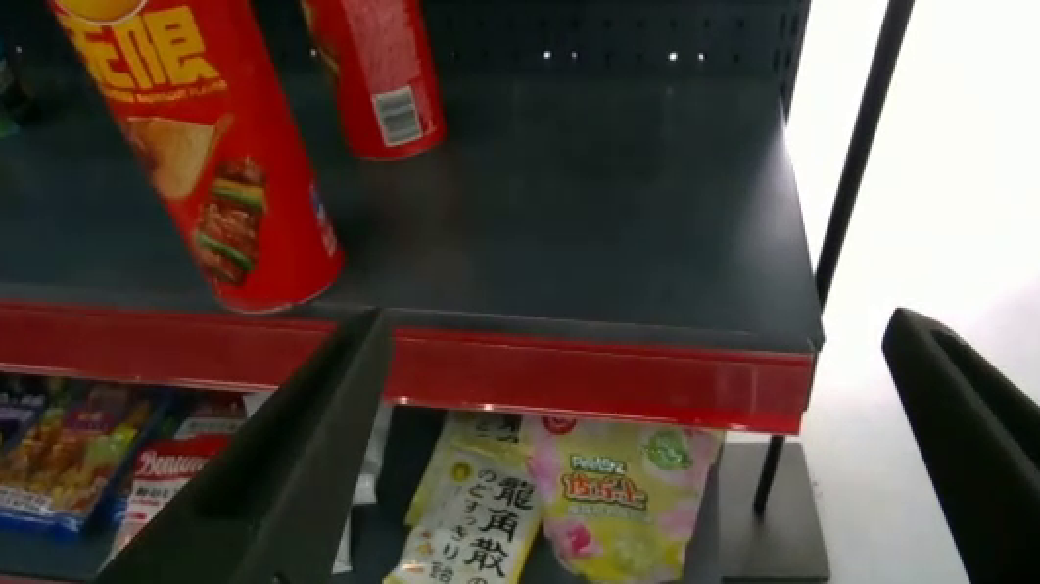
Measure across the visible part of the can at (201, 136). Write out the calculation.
Actual span ≈ 6.3 cm
Opposite edges: (145, 169), (281, 91)
Span in pixels = √((281 − 145)² + (169 − 91)²) = 157 px
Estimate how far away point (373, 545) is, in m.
0.673
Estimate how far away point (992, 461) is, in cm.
9.1
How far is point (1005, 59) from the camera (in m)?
2.365
